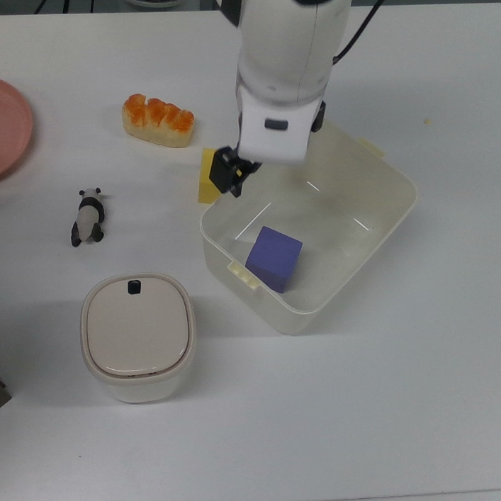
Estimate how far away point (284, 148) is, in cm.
58.3
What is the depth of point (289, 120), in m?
0.584
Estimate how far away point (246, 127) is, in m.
0.586
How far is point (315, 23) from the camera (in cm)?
48.3
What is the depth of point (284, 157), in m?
0.584
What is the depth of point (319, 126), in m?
0.752
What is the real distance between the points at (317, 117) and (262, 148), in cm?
17.2
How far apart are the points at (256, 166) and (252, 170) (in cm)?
0.7
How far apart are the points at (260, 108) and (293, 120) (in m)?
0.033
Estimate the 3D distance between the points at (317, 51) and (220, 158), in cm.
20.1
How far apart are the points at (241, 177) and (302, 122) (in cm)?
15.7
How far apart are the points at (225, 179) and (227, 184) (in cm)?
1.5
